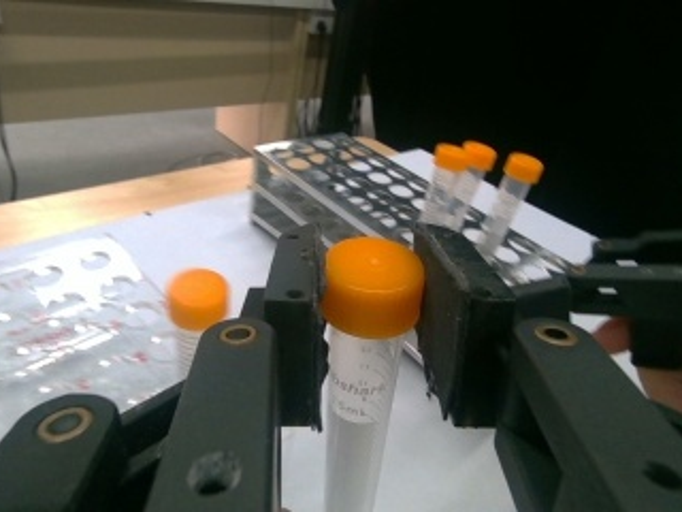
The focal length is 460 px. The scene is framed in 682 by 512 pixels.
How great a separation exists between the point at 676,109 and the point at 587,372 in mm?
1076

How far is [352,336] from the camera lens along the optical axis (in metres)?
0.101

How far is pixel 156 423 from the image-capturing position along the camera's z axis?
0.227ft

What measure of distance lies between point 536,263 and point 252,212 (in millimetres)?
232

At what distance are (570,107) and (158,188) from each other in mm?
952

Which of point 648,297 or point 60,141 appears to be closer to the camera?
point 648,297

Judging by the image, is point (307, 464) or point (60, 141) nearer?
point (307, 464)

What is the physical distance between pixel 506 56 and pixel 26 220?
3.647 ft

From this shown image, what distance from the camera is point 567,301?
0.190m

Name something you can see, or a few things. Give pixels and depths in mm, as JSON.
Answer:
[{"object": "orange-capped tube", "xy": [369, 321], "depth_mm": 98}]

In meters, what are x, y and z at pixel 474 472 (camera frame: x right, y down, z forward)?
(0.072, 0.118, 0.255)

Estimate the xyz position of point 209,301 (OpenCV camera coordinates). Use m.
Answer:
(-0.044, 0.015, 0.151)

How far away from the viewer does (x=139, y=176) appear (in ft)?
6.133

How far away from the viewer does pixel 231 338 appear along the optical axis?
7.3 centimetres

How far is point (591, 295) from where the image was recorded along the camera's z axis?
0.189m

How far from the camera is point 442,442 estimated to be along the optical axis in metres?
0.267

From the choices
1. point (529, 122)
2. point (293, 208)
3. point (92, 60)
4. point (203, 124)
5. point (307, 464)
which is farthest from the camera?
point (203, 124)

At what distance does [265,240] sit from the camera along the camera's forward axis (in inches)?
15.74
